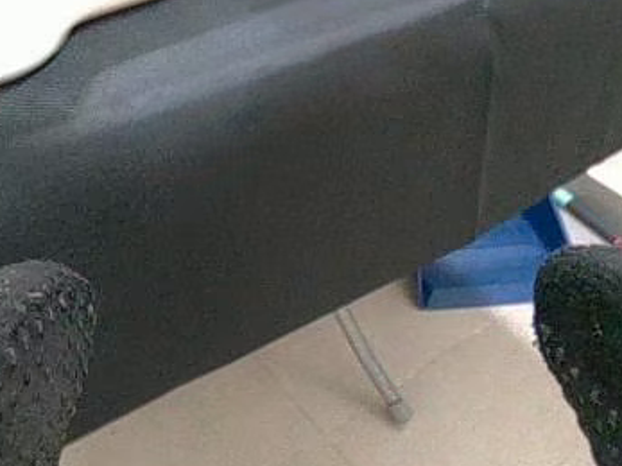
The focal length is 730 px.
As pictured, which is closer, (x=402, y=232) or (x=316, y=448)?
(x=402, y=232)

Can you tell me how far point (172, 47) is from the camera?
0.24 metres

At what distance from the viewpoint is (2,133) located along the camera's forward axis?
0.20 m

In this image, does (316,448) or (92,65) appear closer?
(92,65)

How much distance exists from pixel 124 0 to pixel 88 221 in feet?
0.28

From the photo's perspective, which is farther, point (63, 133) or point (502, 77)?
point (502, 77)

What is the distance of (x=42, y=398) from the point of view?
0.08 metres

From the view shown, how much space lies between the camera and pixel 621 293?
0.288ft

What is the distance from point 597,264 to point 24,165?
6.23 inches

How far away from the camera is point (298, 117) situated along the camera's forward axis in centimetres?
24.0

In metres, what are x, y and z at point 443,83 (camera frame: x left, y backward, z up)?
(-0.048, -0.271, 0.055)

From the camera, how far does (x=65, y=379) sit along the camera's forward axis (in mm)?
87

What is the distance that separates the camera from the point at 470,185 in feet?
1.03

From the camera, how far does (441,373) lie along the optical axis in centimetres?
100.8

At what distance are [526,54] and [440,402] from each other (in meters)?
0.75

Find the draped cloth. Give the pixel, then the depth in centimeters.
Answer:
[278, 147], 24.0 centimeters

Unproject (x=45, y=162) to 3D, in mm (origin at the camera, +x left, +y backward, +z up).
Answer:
(75, -202, 20)
